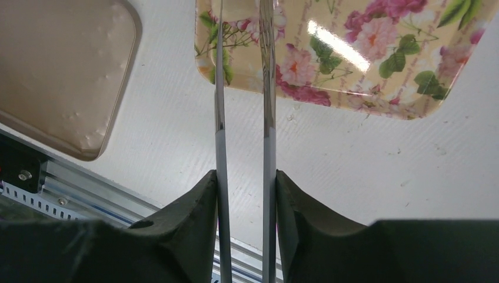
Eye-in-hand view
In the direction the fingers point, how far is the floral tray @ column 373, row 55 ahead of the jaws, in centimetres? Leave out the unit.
10.9

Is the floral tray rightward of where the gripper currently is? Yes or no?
Yes

